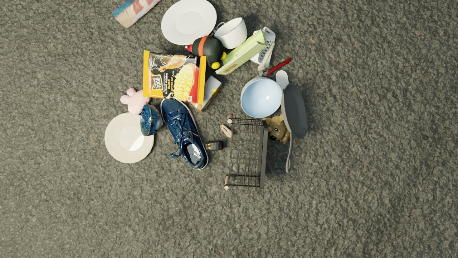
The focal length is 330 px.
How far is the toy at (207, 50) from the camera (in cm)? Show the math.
Opposite edges: (188, 45), (219, 67)
Actual span across the view ≈ 13.1 cm
Span in pixels = √((219 - 188)² + (67 - 45)²) = 38 px
Distance = focal length × actual span / span in pixels = 330 × 13.1 / 38 = 113.8 cm
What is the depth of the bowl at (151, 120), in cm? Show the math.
Opposite edges: (148, 104), (148, 135)
Actual span across the view ≈ 11.1 cm
Span in pixels = 135 - 104 = 31 px
Distance = focal length × actual span / span in pixels = 330 × 11.1 / 31 = 118.2 cm
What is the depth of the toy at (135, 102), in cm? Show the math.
Opposite edges: (121, 95), (139, 113)
Actual span across the view ≈ 9.5 cm
Span in pixels = √((139 - 121)² + (113 - 95)²) = 25 px
Distance = focal length × actual span / span in pixels = 330 × 9.5 / 25 = 125.4 cm
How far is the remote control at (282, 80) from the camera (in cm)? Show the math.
Opposite edges: (280, 70), (283, 89)
Actual span across the view ≈ 7.1 cm
Span in pixels = √((283 - 280)² + (89 - 70)²) = 19 px
Distance = focal length × actual span / span in pixels = 330 × 7.1 / 19 = 123.3 cm
